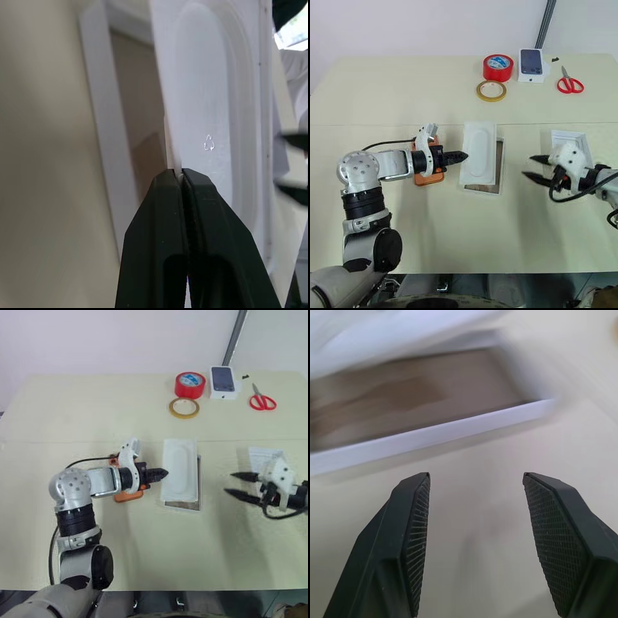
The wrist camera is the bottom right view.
(1) Estimate the distance between the camera and the spot at pixel [419, 446].
Solution: 17.1 centimetres.
(2) Of the spot at pixel [511, 366] and the spot at pixel [559, 532], which is a longer way from the camera?
Solution: Looks like the spot at pixel [511, 366].
(3) How far is the spot at pixel [533, 408] from where the picture was taken?
Solution: 21.1 centimetres or so.
(4) Looking at this photo, would you say the spot at pixel [480, 547] is nearer to the camera than the spot at pixel [616, 345]? True or false?
Solution: true
(5) Let me know the depth of the spot at pixel [407, 543].
Solution: Close to 6.2 centimetres.
